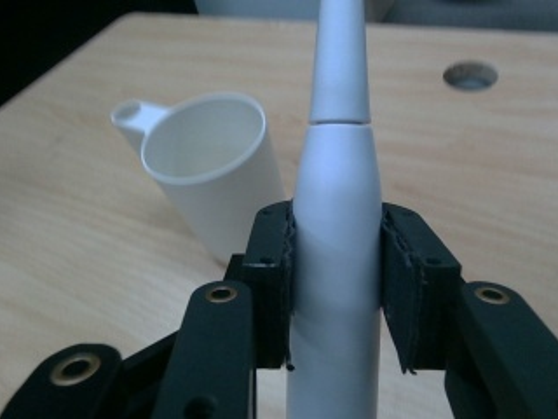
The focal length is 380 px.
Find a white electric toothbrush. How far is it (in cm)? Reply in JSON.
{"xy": [335, 322], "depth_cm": 9.0}
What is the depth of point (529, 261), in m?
0.24
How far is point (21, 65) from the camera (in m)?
1.10
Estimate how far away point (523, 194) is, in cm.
26.9
